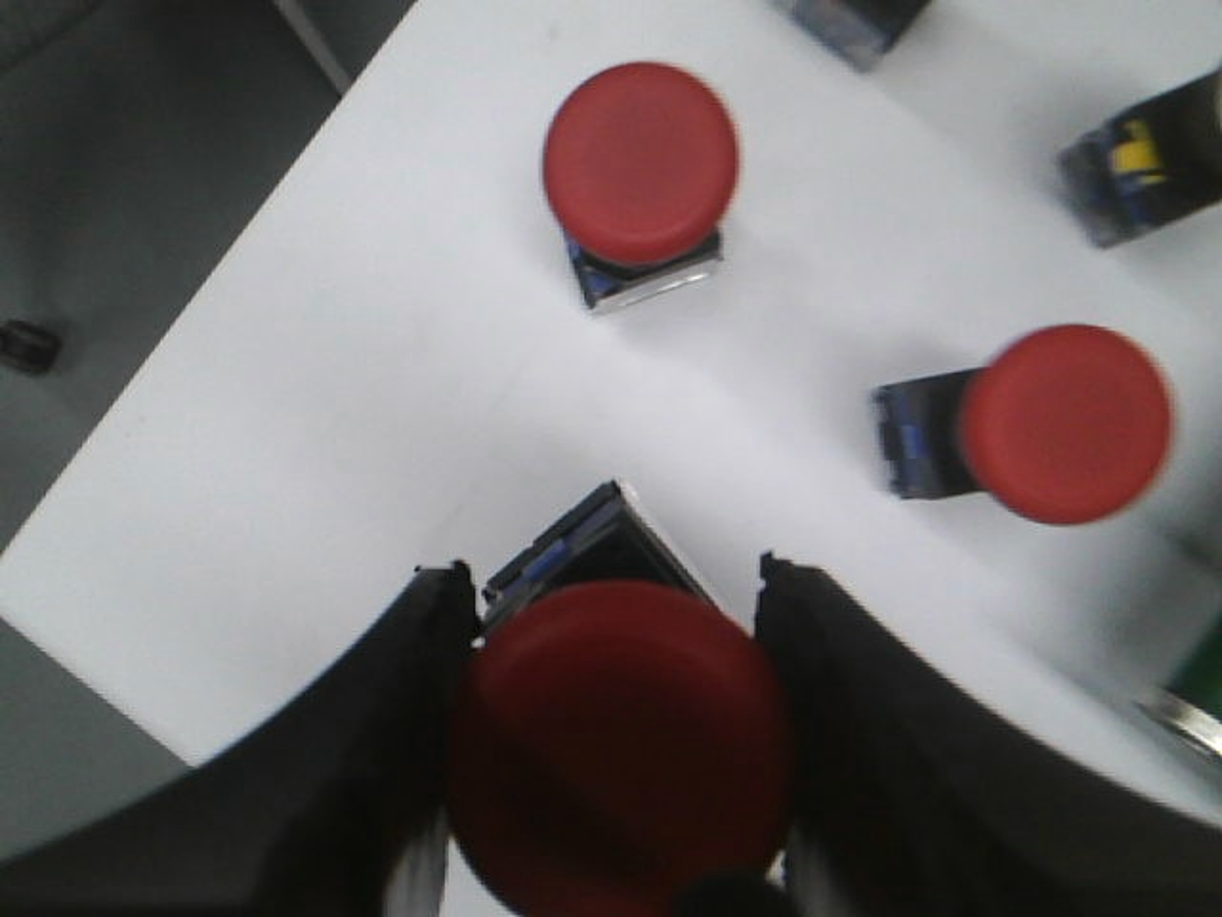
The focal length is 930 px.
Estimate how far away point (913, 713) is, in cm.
8.3
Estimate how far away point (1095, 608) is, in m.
0.245
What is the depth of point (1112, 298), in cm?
24.7
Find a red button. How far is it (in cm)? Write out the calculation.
Pixel: (642, 148)
Edges: (640, 63), (640, 264)
Size in pixels = 264 - 63 = 201 px
Physical size ≈ 3.7 cm
Depth = focal length * physical size / size in pixels = 930 * 3.7 / 201 = 17.1 cm
